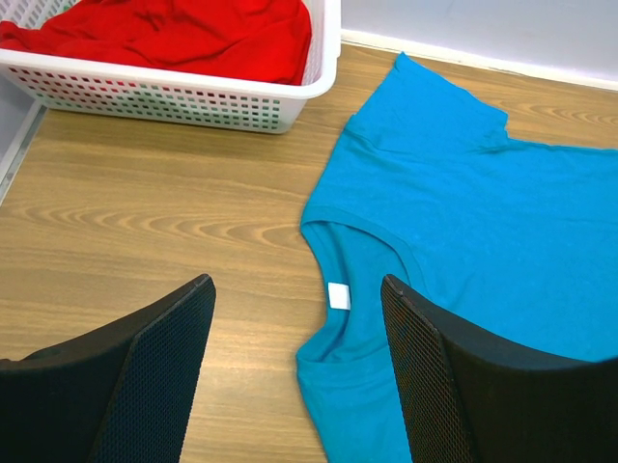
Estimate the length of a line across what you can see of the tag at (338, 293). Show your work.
True span: about 2.5 cm
Opposite edges: (338, 284), (338, 309)
Span in pixels = 309 - 284 = 25 px
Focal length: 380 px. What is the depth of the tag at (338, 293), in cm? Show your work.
Depth = focal length * true span / span in pixels = 380 * 2.5 / 25 = 38.0 cm
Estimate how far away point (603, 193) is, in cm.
47.7
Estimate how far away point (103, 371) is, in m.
0.07
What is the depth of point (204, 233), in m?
0.38
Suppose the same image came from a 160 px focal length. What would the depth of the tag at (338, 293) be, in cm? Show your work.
Depth = focal length * true span / span in pixels = 160 * 2.5 / 25 = 16.0 cm
